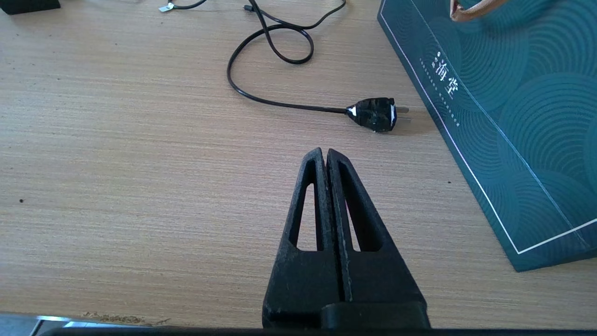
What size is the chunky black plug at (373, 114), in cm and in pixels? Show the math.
True size ≈ 4.3 cm
Edge pixels: (347, 114), (396, 114)
Size in pixels = 396 − 347 = 49 px
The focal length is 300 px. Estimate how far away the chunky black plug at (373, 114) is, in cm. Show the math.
Distance = focal length × true size ÷ size in pixels = 300 × 4.3 ÷ 49 = 26.3 cm
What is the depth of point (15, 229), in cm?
22.3
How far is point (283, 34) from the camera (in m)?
0.347
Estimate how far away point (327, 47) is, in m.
0.337
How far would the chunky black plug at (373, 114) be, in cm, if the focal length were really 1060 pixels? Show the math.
Distance = focal length × true size ÷ size in pixels = 1060 × 4.3 ÷ 49 = 93.0 cm
